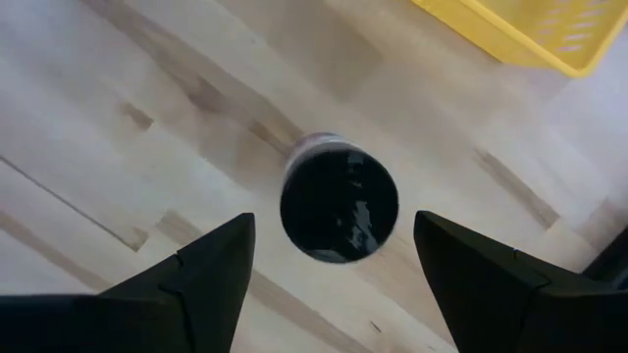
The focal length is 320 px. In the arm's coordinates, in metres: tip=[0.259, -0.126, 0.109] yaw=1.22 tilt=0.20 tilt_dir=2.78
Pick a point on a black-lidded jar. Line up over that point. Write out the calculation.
Black-lidded jar: at (339, 195)
Spot straight below the gripper: (340, 223)
Offset right in the image ≈ -0.001 m
Offset up in the image ≈ 0.010 m
Image right, in the arm's axes = (cos(yaw), sin(yaw)) = (cos(1.22), sin(1.22)) = (0.344, 0.939)
Image up, in the arm's axes = (-sin(yaw), cos(yaw)) = (-0.939, 0.344)
Move = offset right × image right + offset up × image up = -0.001 × (0.344, 0.939) + 0.010 × (-0.939, 0.344) = (-0.010, 0.003) m
Target = tip + move = (0.259, -0.126) + (-0.010, 0.003) = (0.249, -0.123) m
Distance to move = √((-0.010)² + 0.003²) = 0.010 m
Lined up already (within 0.02 m)? 0.010 < 0.02, so yes
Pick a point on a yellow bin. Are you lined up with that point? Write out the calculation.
Yellow bin: at (540, 33)
Spot straight below the gripper: (340, 223)
Offset right in the image ≈ 0.137 m
Offset up in the image ≈ 0.095 m
Image right, in the arm's axes = (cos(yaw), sin(yaw)) = (cos(1.22), sin(1.22)) = (0.344, 0.939)
Image up, in the arm's axes = (-sin(yaw), cos(yaw)) = (-0.939, 0.344)
Move = offset right × image right + offset up × image up = 0.137 × (0.344, 0.939) + 0.095 × (-0.939, 0.344) = (-0.042, 0.161) m
Target = tip + move = (0.259, -0.126) + (-0.042, 0.161) = (0.217, 0.035) m
Distance to move = √((-0.042)² + 0.161²) = 0.166 m
Lined up (within 0.02 m)? 0.166 ≥ 0.02, so no
